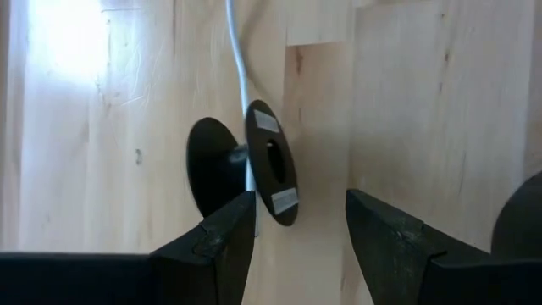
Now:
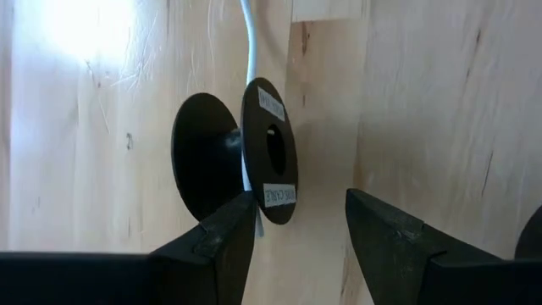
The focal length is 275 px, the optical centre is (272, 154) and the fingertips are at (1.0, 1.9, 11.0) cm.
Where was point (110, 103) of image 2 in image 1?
[120, 122]
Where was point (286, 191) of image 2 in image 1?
[289, 196]
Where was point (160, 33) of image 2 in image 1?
[167, 58]
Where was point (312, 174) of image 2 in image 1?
[310, 180]
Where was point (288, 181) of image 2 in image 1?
[289, 188]
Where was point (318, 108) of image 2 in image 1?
[313, 120]
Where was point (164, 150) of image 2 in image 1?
[172, 163]
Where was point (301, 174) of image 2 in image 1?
[299, 180]
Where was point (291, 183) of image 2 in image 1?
[292, 189]
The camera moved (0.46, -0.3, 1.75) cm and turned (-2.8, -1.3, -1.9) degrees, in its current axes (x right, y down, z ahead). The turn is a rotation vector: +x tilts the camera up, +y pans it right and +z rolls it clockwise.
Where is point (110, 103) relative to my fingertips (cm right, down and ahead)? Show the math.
Same point in image 1: (120, 122)
Lens distortion: small
With the camera's turn undone = (120, 122) rotated by (2.8, 1.3, 1.9) degrees = (128, 104)
Parallax in x = 128 − 110 = 18 px
Pixels from centre = 128 − 272 = -144 px
Depth = (focal length × move right − pixels from centre × move ahead) / parallax = (275 × 0.46 − (-144) × 1.75) / 18 = (126.5 − (-252)) / 18 = 378.5 / 18 = 21.0 cm
Right of the camera = (x − centre x) × depth / focal length = (110 − 272) × 21.0 / 275 = -12.4 cm
Down from the camera = (y − centre y) × depth / focal length = (103 − 154) × 21.0 / 275 = -3.9 cm
From the fingertips = (right, down, depth) − fingertips = (-12.4, -3.9, 21.0) − (1.0, 1.9, 11.0) = (-13.4, -5.8, 10.0) cm
Would the fingertips close on that exact spot? no
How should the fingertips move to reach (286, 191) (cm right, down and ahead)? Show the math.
Same point in image 1: (289, 196)
Lens distortion: small
With the camera's turn undone = (289, 196) rotated by (2.8, 1.3, 1.9) degrees = (294, 183)
Parallax in x = 294 − 286 = 8 px, too small to triangulate
Depth ≈ 13.0 cm
Right of the camera = (x − centre x) × depth / focal length = (286 − 272) × 13.0 / 275 = 0.7 cm
Down from the camera = (y − centre y) × depth / focal length = (191 − 154) × 13.0 / 275 = 1.7 cm
From the fingertips = (right, down, depth) − fingertips = (0.7, 1.7, 13.0) − (1.0, 1.9, 11.0) = (-0.3, -0.2, 2.0) cm
Would the fingertips close on that exact spot? no
